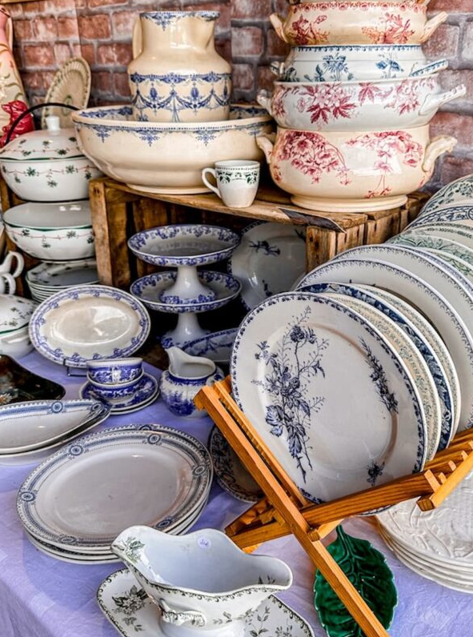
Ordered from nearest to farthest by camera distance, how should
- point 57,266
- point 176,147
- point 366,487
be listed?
point 366,487
point 176,147
point 57,266

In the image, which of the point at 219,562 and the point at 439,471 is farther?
the point at 219,562

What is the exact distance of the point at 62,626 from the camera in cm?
67

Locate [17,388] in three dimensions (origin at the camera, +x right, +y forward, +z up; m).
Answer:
(-0.39, 1.12, -0.12)

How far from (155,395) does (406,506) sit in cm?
48

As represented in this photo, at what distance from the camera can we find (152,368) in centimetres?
120

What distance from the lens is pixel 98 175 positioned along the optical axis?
1274 millimetres

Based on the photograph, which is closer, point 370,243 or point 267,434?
point 267,434

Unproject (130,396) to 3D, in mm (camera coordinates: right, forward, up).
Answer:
(-179, 1054, -132)

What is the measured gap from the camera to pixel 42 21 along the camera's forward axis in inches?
69.2

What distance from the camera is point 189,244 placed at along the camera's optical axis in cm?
124

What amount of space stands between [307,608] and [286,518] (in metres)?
0.13

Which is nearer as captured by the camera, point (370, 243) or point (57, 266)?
point (370, 243)

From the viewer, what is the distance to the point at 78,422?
996 mm

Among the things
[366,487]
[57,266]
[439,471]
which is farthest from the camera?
[57,266]

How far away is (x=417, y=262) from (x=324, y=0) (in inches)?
14.8

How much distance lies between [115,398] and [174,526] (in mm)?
347

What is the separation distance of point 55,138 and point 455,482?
1.06m

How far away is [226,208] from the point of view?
0.96 m

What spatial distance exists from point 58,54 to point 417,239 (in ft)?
4.56

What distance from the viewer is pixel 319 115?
794 millimetres

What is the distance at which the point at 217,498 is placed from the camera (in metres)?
0.85

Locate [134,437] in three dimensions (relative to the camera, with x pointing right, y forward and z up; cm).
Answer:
(-15, 93, -18)
